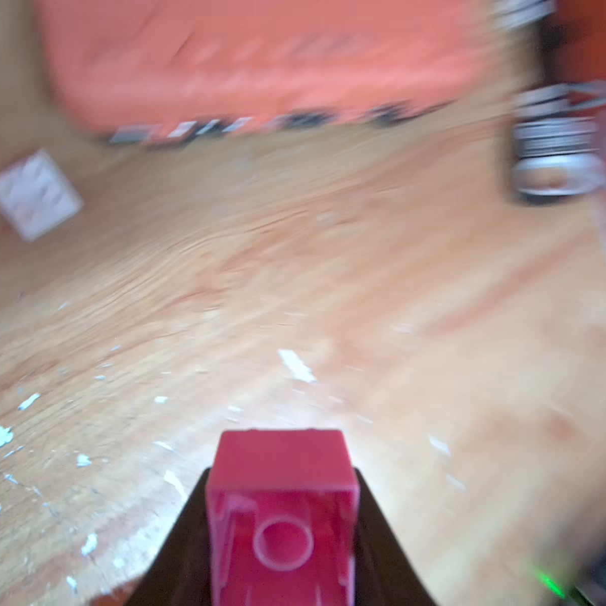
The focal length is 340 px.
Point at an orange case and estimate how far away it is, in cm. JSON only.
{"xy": [163, 70], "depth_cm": 17.1}
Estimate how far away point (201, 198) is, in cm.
23.0
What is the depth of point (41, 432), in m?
0.193
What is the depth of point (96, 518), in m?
0.199
